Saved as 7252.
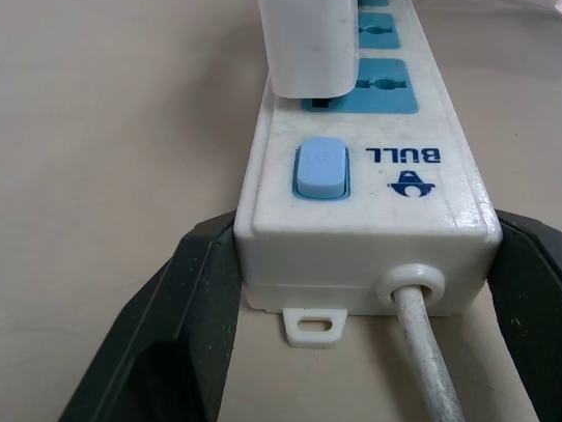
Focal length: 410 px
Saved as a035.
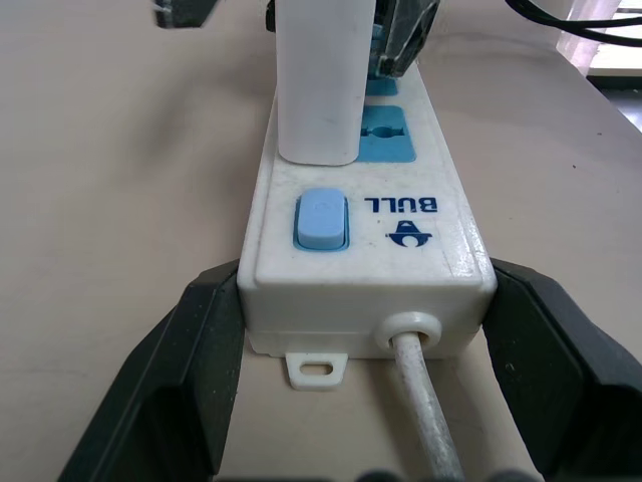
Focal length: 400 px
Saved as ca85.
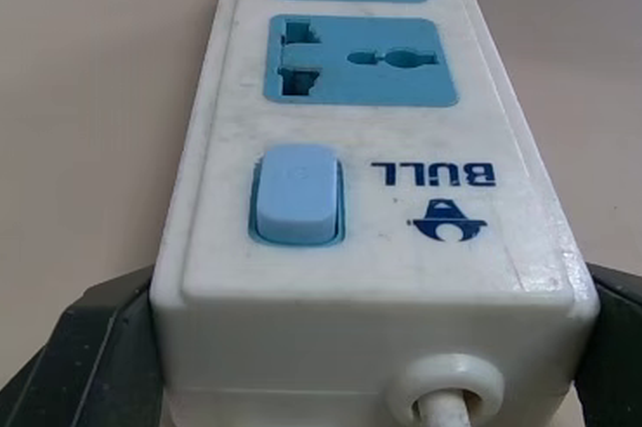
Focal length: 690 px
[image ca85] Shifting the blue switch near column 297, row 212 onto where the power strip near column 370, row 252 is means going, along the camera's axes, 0.9 cm right, 0.5 cm down and 0.0 cm back.
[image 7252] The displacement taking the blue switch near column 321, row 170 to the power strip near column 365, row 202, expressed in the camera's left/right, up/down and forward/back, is 1.0 cm right, 0.7 cm down and 0.1 cm back.
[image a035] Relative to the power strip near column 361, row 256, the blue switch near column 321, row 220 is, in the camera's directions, 0.9 cm left, 0.8 cm up and 0.3 cm forward.
